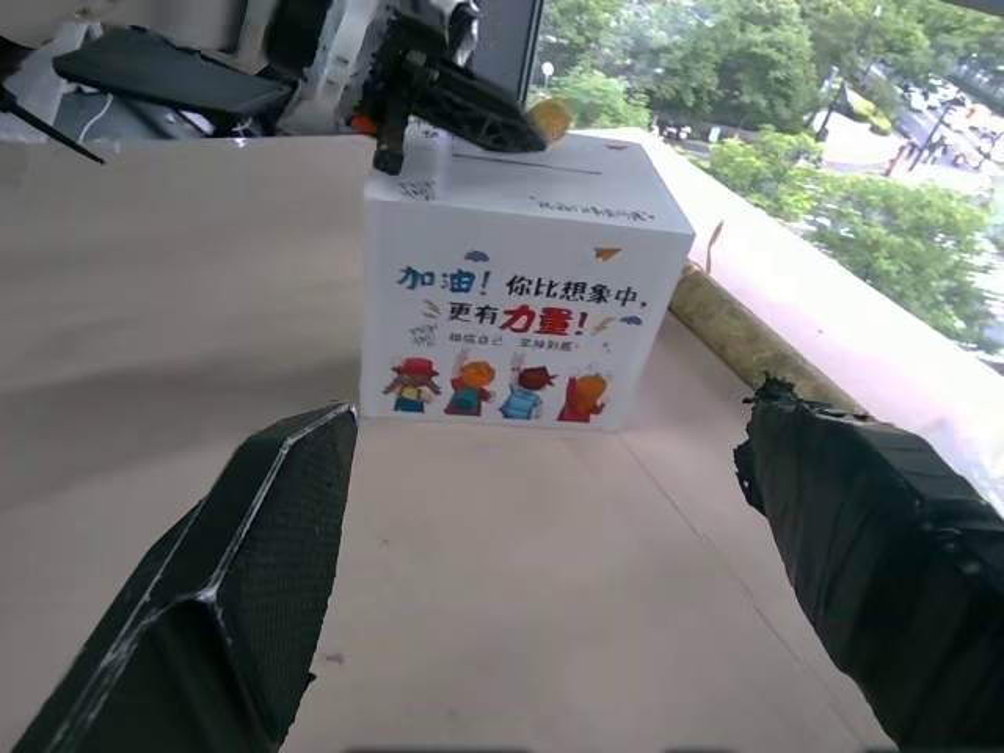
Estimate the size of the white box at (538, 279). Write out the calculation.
Physical size ~ 16.7 cm
Opposite edges: (366, 271), (673, 286)
Size in pixels = sqrt((673 - 366)**2 + (286 - 271)**2) = 307 px
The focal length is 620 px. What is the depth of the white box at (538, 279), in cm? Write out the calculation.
Distance = focal length * physical size / size in pixels = 620 * 16.7 / 307 = 33.7 cm
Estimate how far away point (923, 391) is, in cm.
46.5
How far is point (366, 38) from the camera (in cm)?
29.1
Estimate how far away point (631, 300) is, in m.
0.344
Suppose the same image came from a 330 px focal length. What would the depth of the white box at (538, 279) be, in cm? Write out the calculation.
Distance = focal length * physical size / size in pixels = 330 * 16.7 / 307 = 18.0 cm
